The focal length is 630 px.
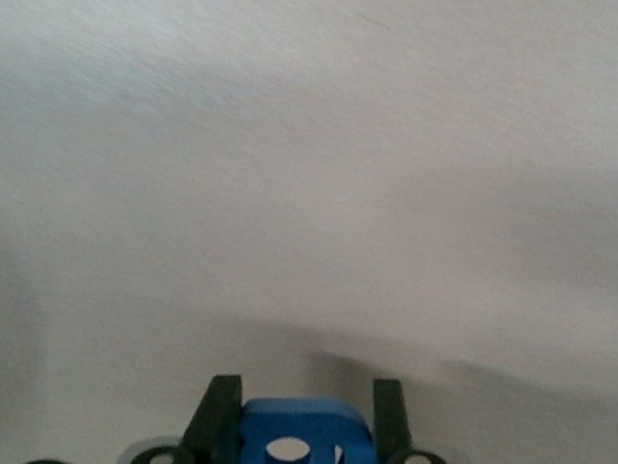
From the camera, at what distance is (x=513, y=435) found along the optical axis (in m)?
0.185

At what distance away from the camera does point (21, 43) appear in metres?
0.197

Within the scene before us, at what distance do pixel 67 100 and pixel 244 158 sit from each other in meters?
0.060

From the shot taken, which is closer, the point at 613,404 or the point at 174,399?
the point at 613,404

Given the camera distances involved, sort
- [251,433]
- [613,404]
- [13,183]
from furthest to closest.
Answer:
[13,183] → [613,404] → [251,433]

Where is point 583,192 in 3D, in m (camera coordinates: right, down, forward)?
(0.076, -0.011, 0.169)

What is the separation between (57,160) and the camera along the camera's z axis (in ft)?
0.661

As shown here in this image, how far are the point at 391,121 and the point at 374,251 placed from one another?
0.038m

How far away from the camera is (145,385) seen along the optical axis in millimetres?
208

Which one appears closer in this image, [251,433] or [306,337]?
[251,433]

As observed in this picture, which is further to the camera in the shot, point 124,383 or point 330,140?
point 124,383

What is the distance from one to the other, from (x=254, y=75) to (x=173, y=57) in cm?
2.6

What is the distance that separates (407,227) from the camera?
0.595 ft

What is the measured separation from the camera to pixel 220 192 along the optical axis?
0.192 meters

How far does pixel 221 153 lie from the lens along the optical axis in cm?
18.9

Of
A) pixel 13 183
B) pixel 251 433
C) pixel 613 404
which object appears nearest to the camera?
pixel 251 433

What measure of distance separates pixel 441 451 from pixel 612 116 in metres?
0.109

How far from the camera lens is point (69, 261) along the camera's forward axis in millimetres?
207

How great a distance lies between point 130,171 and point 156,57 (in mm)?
36

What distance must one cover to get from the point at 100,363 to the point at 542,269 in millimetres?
141

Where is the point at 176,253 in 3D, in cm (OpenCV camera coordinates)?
(-4.1, 0.6, 19.8)

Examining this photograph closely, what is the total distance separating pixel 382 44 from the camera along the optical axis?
17.4cm

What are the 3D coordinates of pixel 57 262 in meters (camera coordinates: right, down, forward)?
(-0.080, 0.010, 0.207)
